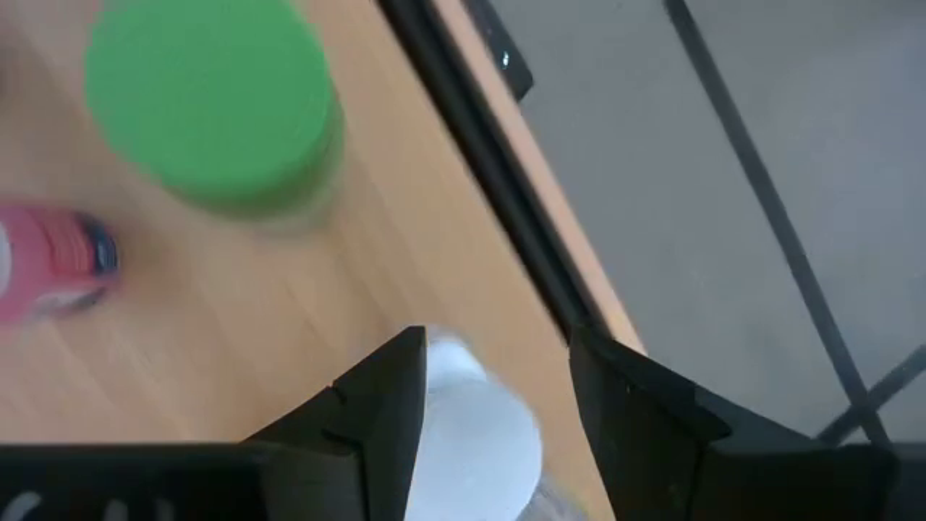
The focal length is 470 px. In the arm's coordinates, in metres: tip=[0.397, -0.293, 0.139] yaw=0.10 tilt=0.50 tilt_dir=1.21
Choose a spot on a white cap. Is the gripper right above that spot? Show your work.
White cap: pixel (478, 433)
Where the gripper would land: (434, 325)
Error right in the picture ≈ -0.004 m
Error up in the picture ≈ -0.023 m
Picture right, in the arm's axes = (cos(yaw), sin(yaw)) = (cos(0.10), sin(0.10)) = (0.995, 0.100)
Picture up, in the arm's axes = (-sin(yaw), cos(yaw)) = (-0.100, 0.995)
Move = error right × picture right + error up × picture up = -0.004 × (0.995, 0.100) + (-0.023) × (-0.100, 0.995) = (-0.002, -0.023) m
Goal = tip + move = (0.397, -0.293) + (-0.002, -0.023) = (0.395, -0.316) m
Length of the move = √((-0.002)² + (-0.023)²) = 0.023 m
Lined up (within 0.02 m)? 0.023 ≥ 0.02, so no
